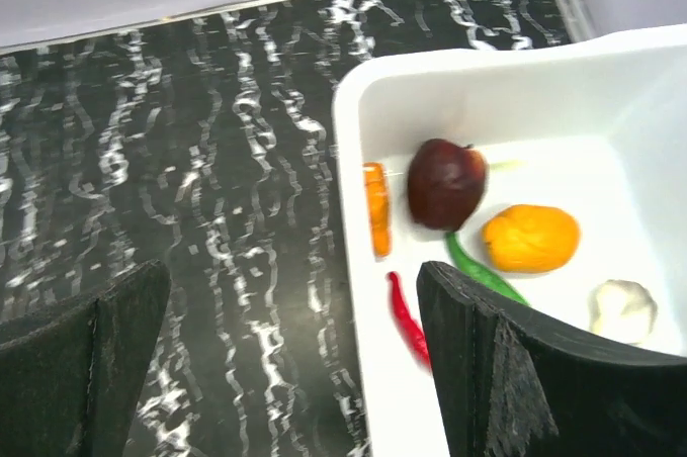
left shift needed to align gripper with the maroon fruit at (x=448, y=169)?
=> Nope.
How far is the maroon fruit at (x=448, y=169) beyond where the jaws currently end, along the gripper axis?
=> 192 mm.
